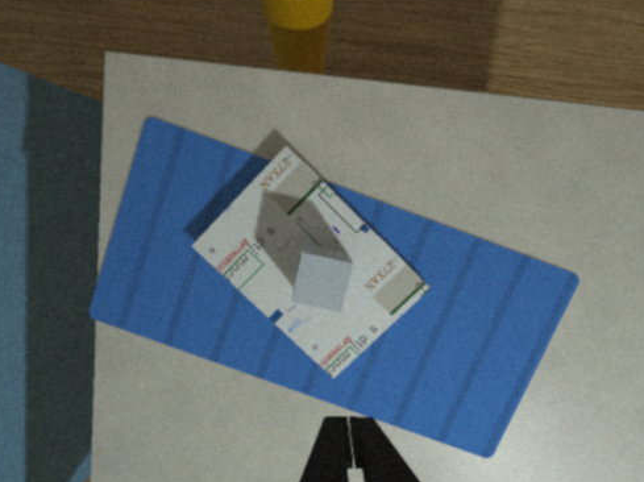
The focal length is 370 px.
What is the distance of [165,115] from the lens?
1.310ft

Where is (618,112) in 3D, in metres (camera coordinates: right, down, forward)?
(0.320, -0.142, 0.420)

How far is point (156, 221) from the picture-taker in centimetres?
41.7

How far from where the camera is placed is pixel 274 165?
15.63 inches

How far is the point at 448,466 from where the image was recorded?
0.485 metres

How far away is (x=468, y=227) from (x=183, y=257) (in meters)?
0.331

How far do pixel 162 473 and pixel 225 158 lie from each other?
1.346 feet

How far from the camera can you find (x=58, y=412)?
799 mm

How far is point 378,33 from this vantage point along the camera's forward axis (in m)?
1.011

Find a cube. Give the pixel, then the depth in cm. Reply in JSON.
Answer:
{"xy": [322, 278], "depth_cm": 36.7}

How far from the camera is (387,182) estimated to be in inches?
16.62

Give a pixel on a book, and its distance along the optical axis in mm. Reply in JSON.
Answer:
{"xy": [271, 252], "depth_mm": 413}

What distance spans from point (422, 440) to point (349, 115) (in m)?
0.406

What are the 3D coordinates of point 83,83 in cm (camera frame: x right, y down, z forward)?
(-68.1, -45.2, 99.7)

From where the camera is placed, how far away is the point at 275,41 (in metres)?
0.513

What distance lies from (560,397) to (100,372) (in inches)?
22.26
